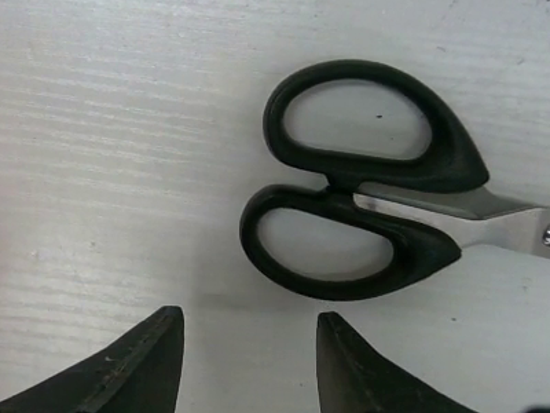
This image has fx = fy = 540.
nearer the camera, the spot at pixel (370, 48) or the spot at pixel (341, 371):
spot at pixel (341, 371)
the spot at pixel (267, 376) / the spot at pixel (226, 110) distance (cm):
8.3
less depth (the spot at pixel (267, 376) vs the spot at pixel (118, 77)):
spot at pixel (118, 77)
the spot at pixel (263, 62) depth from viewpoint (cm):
14.2
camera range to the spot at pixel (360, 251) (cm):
15.6
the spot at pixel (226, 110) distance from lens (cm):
14.5
